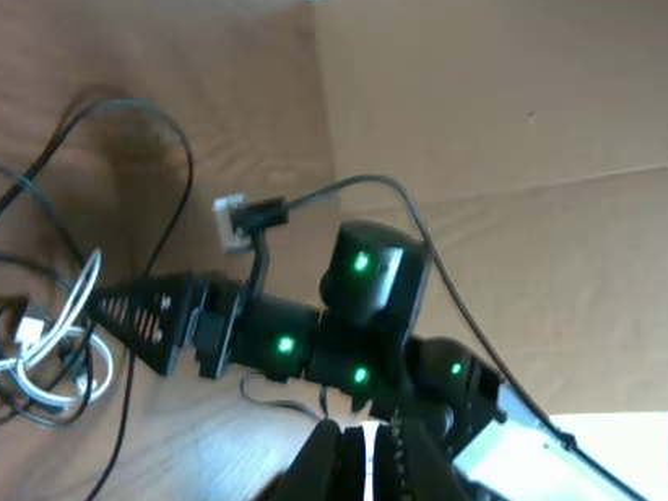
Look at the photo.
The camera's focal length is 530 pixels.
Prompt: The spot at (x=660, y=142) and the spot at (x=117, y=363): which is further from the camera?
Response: The spot at (x=660, y=142) is more distant.

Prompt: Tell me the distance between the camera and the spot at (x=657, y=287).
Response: Roughly 0.824 metres from the viewpoint.

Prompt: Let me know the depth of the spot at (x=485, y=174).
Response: I'd estimate 0.906 metres.

